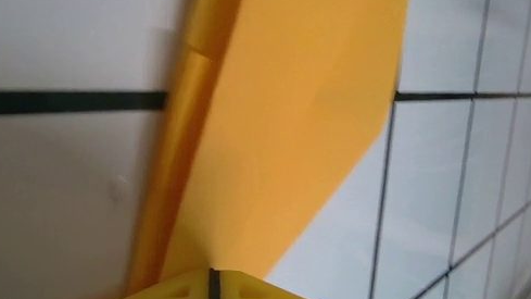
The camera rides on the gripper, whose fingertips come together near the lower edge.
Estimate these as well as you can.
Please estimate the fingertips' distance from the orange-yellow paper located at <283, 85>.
5.2 cm in a straight line.
